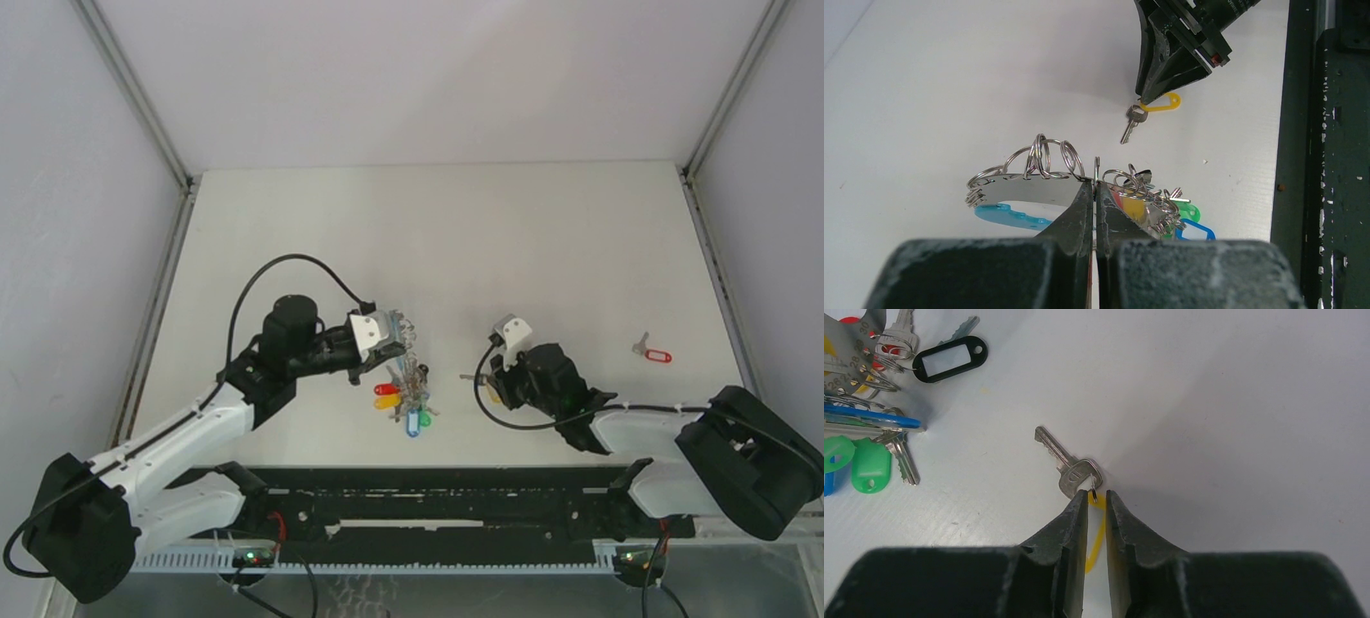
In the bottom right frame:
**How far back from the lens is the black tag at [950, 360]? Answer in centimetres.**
17.8 centimeters

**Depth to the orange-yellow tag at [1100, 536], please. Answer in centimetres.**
15.7 centimeters

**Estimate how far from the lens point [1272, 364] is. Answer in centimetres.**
16.7 centimeters

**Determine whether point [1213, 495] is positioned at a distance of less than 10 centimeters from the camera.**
No

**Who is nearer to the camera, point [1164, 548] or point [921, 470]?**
Point [1164, 548]

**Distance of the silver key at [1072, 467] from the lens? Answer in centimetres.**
16.4 centimeters

